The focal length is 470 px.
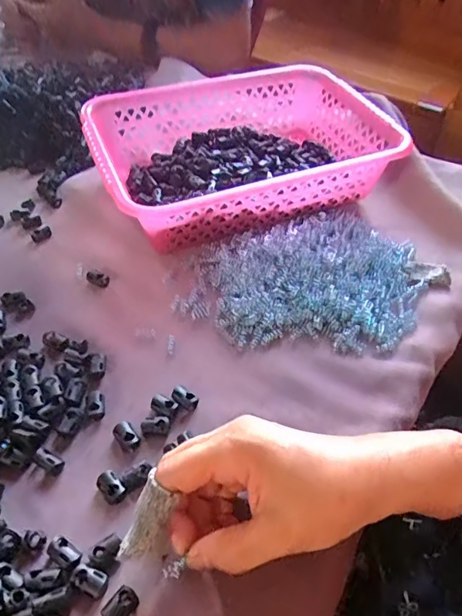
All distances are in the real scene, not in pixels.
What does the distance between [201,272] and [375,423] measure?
208 millimetres

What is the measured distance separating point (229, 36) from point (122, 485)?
33.18 inches

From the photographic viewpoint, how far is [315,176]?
0.450 metres

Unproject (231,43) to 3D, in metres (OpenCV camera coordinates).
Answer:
(0.001, -0.500, 0.890)

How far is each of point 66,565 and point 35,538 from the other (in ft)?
0.093

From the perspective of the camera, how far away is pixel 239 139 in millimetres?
575

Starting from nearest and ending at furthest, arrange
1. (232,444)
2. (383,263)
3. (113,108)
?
(232,444), (383,263), (113,108)

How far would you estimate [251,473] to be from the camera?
241 mm

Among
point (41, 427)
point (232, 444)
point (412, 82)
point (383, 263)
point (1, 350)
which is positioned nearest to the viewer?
point (232, 444)

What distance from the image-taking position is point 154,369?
0.374 m

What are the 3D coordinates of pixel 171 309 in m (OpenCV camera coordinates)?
(-0.052, 0.002, 0.417)

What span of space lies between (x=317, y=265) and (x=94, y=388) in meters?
0.222

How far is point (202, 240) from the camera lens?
469 mm

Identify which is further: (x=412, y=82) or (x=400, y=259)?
(x=412, y=82)

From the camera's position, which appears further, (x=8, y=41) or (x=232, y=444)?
(x=8, y=41)

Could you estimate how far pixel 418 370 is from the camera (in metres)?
0.377

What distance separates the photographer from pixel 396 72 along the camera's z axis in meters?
1.286

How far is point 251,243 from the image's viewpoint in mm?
461

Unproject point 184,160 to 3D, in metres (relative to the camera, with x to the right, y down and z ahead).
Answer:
(-0.052, -0.166, 0.527)

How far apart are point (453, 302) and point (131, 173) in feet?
1.222

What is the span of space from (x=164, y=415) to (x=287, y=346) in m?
0.118

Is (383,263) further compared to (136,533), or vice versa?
(383,263)

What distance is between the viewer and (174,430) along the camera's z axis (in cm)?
33.5
